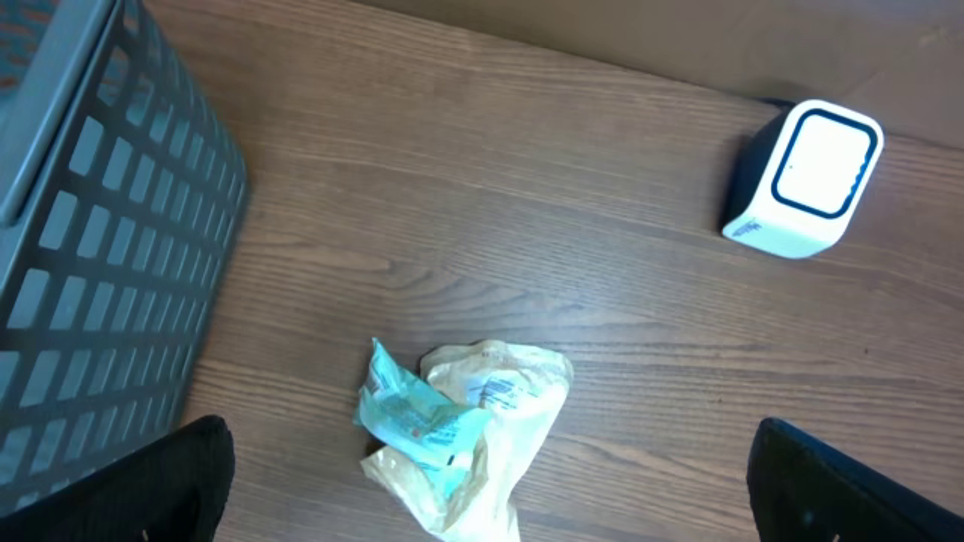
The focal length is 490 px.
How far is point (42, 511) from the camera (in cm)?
6.0
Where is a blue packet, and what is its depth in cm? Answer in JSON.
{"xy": [433, 428], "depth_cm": 37.1}
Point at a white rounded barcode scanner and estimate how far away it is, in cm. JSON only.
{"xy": [808, 158], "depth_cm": 42.3}
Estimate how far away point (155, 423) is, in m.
0.372
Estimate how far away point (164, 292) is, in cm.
33.7
